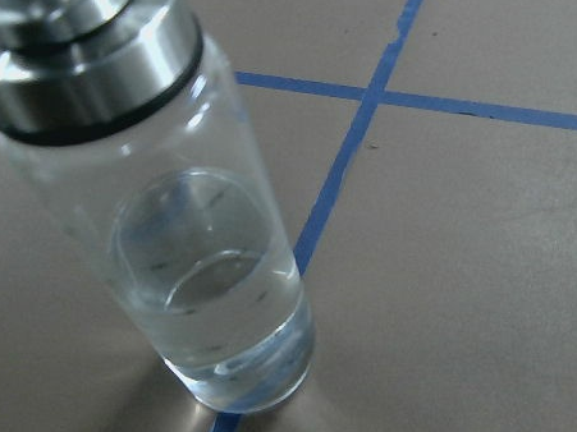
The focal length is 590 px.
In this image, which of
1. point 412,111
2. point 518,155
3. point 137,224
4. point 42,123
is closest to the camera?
point 42,123

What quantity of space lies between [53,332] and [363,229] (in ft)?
0.51

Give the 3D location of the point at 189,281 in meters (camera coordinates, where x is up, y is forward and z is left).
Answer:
(-0.019, 0.168, 0.028)

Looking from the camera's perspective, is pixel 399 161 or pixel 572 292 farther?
pixel 399 161

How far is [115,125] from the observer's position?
0.12 metres

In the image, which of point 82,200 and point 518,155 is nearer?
point 82,200

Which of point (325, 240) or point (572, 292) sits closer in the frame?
point (572, 292)

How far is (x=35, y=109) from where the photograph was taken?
0.12m

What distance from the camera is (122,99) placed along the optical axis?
12.1cm

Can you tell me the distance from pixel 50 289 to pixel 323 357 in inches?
5.59

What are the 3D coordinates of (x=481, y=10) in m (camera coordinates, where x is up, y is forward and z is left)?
(0.126, 0.359, -0.118)

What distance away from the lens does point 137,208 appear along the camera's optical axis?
14.4 centimetres

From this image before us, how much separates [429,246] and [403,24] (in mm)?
164

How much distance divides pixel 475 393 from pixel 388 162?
0.404 feet

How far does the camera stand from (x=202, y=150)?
0.467ft

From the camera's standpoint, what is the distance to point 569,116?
298 mm

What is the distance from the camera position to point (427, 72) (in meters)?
0.34

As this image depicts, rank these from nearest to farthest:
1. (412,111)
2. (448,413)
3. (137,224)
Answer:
(137,224), (448,413), (412,111)

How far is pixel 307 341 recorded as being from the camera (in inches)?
9.39

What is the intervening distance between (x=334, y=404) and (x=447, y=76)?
0.20m

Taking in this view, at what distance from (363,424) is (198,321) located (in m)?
0.09

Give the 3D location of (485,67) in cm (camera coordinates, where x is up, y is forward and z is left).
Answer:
(8.4, 33.0, -11.1)

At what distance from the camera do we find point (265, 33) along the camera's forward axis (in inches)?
15.16
